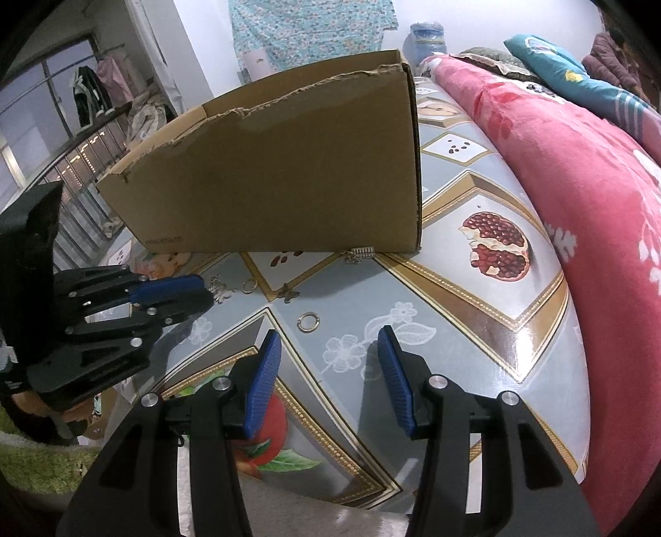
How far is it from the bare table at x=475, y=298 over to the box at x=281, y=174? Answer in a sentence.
The 3D distance between the bare table at x=475, y=298 and the box at x=281, y=174 comes to 12.8 centimeters.
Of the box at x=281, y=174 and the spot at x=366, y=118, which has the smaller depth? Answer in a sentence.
Between the spot at x=366, y=118 and the box at x=281, y=174, the nearer to the camera turns out to be the spot at x=366, y=118.
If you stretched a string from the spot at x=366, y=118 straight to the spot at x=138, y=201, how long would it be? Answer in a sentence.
In the real scene, the spot at x=366, y=118 and the spot at x=138, y=201 are separated by 20.4 centimeters, point to point.
